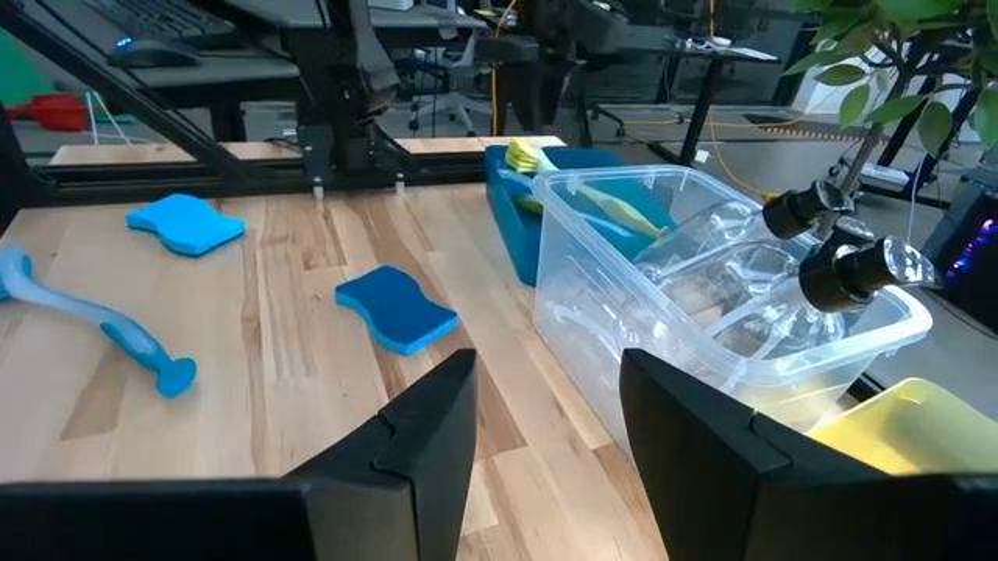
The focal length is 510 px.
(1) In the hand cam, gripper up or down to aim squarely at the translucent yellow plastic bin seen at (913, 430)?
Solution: down
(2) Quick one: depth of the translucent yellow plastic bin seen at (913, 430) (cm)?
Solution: 40.6 cm
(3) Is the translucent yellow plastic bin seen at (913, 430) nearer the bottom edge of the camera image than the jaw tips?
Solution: yes
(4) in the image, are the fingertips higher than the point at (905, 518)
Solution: yes
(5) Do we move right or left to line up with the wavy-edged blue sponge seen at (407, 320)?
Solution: left
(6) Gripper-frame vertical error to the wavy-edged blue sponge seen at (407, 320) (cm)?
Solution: down 14.0 cm
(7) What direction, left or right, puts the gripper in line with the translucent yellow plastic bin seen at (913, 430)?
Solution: right
